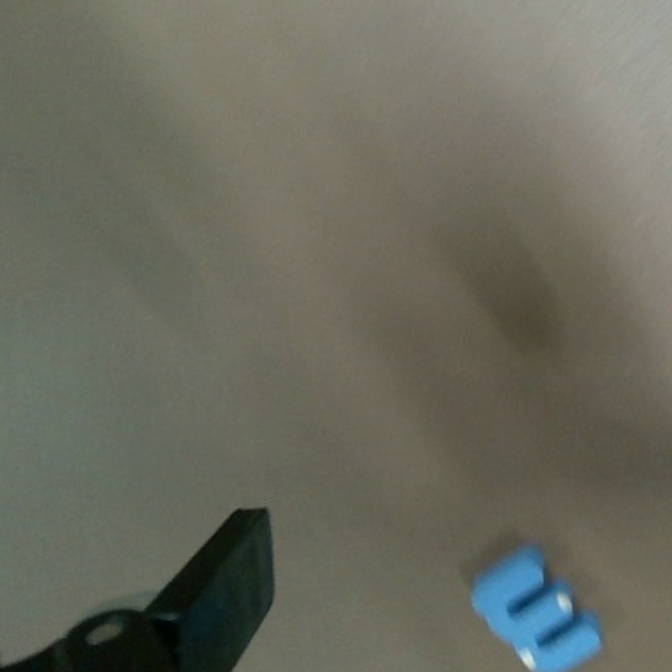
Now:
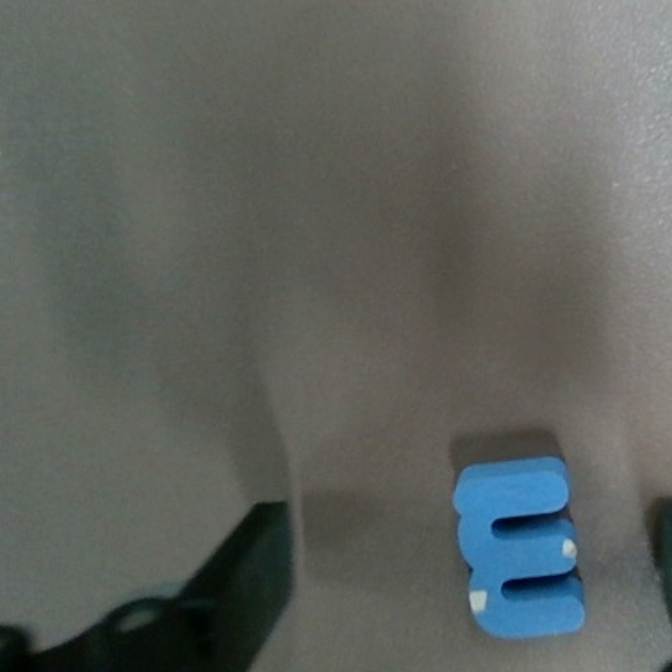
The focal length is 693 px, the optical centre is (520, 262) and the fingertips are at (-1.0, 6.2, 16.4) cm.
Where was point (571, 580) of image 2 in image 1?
[585, 616]
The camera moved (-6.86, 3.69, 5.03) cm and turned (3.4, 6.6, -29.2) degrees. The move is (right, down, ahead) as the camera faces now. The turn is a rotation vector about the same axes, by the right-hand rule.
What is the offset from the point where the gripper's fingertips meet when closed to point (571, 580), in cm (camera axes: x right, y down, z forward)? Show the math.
Same point in image 1: (585, 616)
Lens distortion: small
Corrected for the turn = (585, 616) rotated by (-3.4, -6.6, 29.2) degrees = (310, 638)
Shift in x = 310 - 571 = -261 px
Pixels from centre = 310 - 520 = -210 px
Depth = (focal length × move right - pixels from centre × move ahead) / shift = (693 × (-6.86) - (-210) × 5.03) / (-261) = (-4753.98 - (-1056.3)) / (-261) = -3697.68 / (-261) = 14.2 cm
Right of the camera = (x - centre x) × depth / focal length = (571 - 520) × 14.2 / 693 = 1.0 cm
Down from the camera = (y - centre y) × depth / focal length = (580 - 262) × 14.2 / 693 = 6.5 cm
From the fingertips = (right, down, depth) - fingertips = (1.0, 6.5, 14.2) - (-1.0, 6.2, 16.4) = (2.0, 0.3, -2.2) cm
Between the fingers? maybe
